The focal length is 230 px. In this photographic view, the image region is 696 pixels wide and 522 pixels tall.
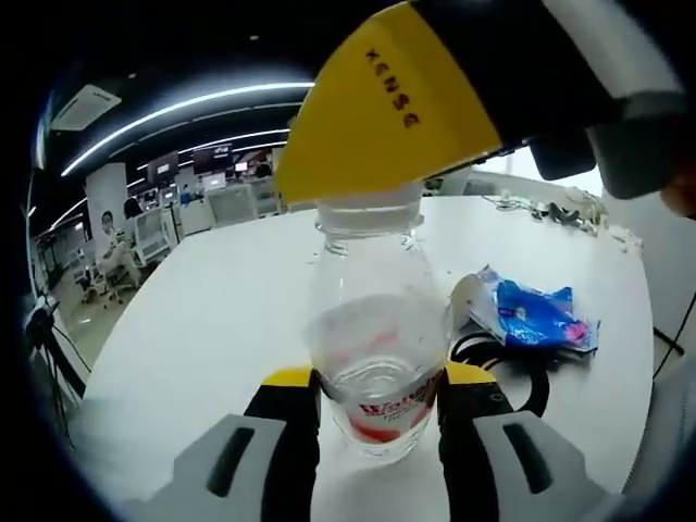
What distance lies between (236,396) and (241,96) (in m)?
5.162

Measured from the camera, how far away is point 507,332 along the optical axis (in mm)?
169

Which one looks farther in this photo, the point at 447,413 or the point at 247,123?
the point at 247,123

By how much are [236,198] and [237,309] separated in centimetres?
168.0

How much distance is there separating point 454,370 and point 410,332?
1.58 inches

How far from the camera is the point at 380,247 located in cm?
6.3

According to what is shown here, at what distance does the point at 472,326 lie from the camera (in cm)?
25.1

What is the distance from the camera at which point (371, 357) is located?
72mm

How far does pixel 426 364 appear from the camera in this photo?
7.7cm

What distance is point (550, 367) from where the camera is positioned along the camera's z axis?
177 mm

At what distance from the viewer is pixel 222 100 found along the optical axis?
9.481 ft

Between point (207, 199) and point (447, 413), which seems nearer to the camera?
point (447, 413)

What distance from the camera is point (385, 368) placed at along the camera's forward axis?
7.3 cm

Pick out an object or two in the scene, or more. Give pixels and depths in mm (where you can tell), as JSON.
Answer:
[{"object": "blue packet", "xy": [531, 314], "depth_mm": 196}, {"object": "black cable", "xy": [512, 369]}, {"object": "table", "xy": [216, 326], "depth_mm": 262}, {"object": "bottle", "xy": [375, 360], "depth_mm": 72}]

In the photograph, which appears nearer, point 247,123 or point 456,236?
point 456,236

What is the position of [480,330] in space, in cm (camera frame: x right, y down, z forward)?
(12.8, 7.3, 24.3)

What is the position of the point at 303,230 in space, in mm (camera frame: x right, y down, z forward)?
(-208, -117, 681)

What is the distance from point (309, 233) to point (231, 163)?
299.8 cm
